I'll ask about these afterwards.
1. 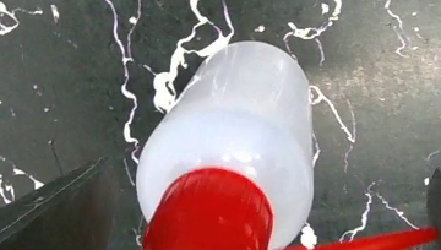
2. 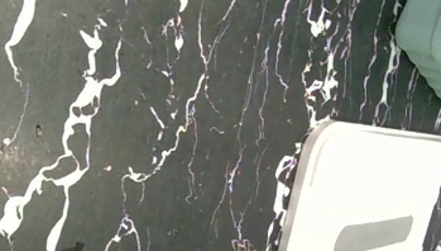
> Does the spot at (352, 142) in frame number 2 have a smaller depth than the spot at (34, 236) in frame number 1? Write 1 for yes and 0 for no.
0
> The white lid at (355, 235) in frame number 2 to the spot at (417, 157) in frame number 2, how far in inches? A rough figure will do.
5
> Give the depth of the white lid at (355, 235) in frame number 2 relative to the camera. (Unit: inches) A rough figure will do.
20
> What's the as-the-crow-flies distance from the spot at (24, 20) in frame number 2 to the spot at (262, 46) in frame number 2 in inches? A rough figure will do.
7
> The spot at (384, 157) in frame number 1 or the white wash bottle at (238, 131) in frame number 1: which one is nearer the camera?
white wash bottle at (238, 131) in frame number 1
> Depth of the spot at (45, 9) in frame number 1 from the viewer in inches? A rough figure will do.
10
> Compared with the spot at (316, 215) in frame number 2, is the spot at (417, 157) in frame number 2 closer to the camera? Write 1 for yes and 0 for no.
0
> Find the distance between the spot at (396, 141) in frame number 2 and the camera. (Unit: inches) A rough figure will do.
21
